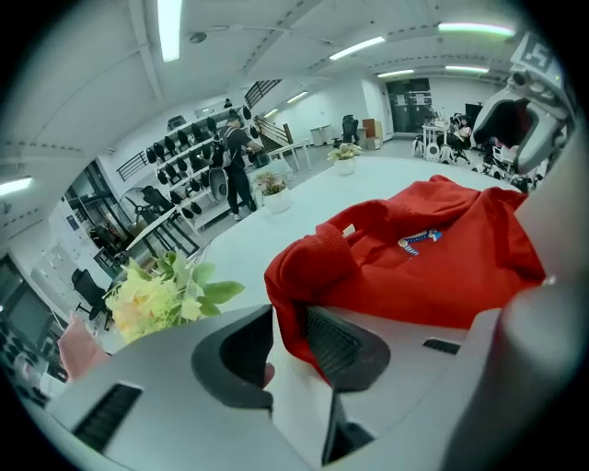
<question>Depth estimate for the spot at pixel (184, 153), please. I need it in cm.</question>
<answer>That's 178.1cm.</answer>
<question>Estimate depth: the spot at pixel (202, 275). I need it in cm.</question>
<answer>13.5cm.</answer>
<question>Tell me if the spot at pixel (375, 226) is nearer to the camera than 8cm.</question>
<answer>nope</answer>
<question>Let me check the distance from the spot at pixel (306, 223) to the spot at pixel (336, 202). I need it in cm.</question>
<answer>7.9cm or so.</answer>
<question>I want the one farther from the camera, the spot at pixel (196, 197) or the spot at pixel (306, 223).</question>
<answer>The spot at pixel (196, 197) is more distant.</answer>
